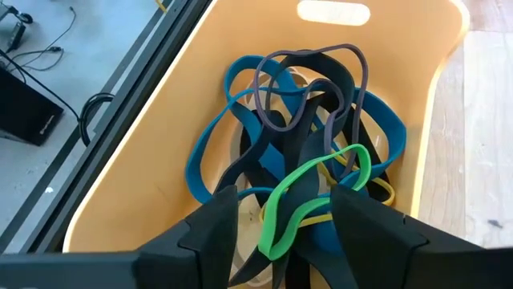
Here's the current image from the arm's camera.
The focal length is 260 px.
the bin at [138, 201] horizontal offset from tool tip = left 7.5 cm
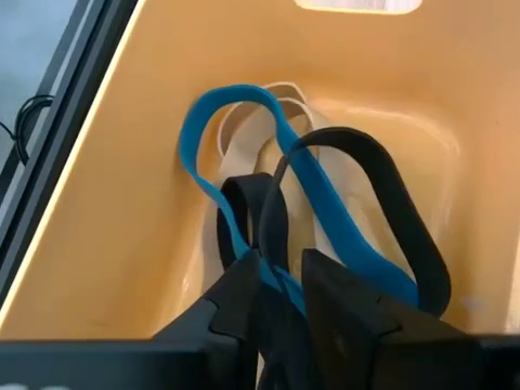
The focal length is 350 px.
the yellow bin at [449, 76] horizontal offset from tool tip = right 7.2 cm
